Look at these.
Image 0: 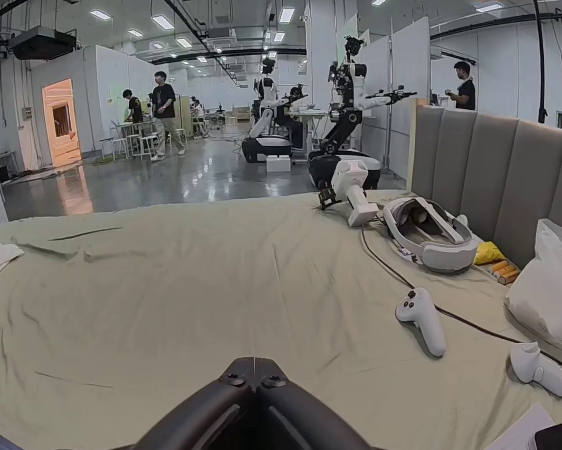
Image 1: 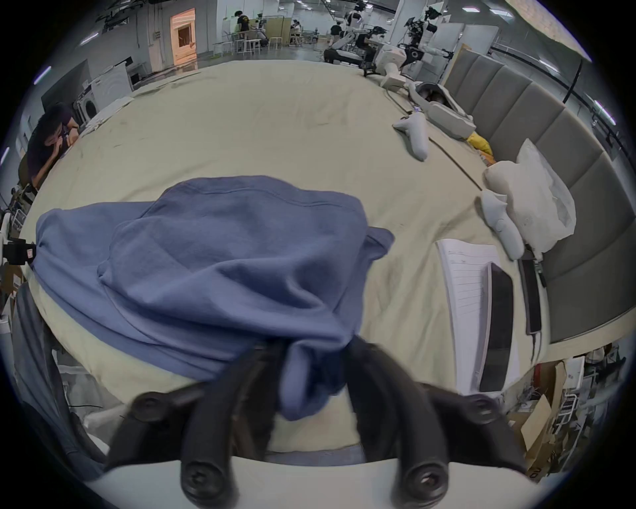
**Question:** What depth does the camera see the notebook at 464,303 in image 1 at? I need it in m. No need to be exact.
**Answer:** Around 0.16 metres.

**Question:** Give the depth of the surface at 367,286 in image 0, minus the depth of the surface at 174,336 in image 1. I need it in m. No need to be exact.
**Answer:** 0.42 metres.

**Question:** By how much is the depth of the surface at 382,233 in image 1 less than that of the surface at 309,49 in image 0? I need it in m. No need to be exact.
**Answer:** 4.91 metres.

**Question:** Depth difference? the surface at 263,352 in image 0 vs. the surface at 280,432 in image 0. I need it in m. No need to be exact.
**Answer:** Around 0.31 metres.

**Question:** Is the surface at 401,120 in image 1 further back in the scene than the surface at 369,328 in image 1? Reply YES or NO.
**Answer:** YES.

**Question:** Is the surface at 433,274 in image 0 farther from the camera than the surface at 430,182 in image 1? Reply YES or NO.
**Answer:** YES.

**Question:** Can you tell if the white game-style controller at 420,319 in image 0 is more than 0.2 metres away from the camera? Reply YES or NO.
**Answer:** YES.

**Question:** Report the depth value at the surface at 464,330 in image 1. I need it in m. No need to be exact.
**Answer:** Around 0.15 metres.

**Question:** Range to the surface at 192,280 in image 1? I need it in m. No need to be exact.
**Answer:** Around 0.10 metres.

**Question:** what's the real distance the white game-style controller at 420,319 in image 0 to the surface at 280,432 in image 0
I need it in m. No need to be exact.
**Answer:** Around 0.41 metres.

